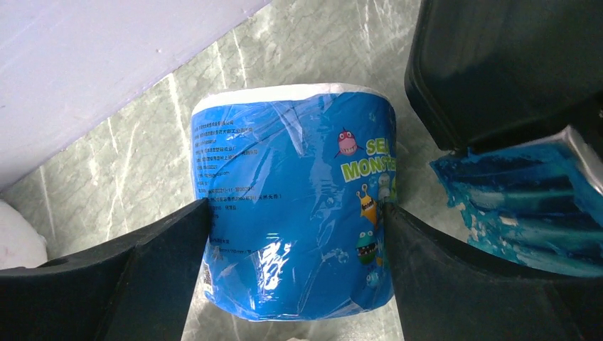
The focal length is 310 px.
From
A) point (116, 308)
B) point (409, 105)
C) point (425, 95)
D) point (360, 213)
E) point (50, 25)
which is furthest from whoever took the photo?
point (409, 105)

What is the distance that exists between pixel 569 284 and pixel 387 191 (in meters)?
0.10

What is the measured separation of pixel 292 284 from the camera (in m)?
0.13

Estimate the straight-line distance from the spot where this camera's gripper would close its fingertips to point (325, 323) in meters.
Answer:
0.13

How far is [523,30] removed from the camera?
0.07 metres

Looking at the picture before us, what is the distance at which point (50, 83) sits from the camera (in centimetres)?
19.6

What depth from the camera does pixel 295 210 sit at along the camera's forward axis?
0.431 ft

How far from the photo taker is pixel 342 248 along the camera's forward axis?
0.433 ft

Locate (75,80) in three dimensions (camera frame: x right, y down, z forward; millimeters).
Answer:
(-156, -59, 205)

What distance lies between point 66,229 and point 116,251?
25.0 centimetres

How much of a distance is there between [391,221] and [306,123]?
55 millimetres

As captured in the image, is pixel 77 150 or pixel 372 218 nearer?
pixel 372 218

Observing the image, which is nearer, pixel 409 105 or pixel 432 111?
pixel 432 111

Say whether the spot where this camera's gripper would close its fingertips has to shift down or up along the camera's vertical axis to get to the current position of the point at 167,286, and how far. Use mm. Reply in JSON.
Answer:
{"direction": "down", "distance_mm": 22}

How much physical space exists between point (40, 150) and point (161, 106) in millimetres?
108

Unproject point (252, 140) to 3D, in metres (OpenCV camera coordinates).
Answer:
(-0.023, -0.012, 0.134)

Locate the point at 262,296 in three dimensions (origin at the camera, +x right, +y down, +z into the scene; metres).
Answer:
(-0.019, 0.054, 0.129)

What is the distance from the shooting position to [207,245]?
0.485 feet

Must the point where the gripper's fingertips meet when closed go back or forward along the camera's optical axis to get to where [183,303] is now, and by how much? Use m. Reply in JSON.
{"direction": "back", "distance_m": 0.030}

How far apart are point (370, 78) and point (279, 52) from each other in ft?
0.24

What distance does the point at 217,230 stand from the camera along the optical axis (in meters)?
0.14

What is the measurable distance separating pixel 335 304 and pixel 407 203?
0.377 feet

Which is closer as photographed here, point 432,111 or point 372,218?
point 432,111

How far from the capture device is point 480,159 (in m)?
0.11

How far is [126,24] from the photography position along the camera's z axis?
7.28 inches

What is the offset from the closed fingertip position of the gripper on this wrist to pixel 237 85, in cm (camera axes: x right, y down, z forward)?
(-4.9, -8.4, 9.3)

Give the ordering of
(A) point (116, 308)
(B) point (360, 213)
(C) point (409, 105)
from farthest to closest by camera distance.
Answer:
1. (C) point (409, 105)
2. (B) point (360, 213)
3. (A) point (116, 308)
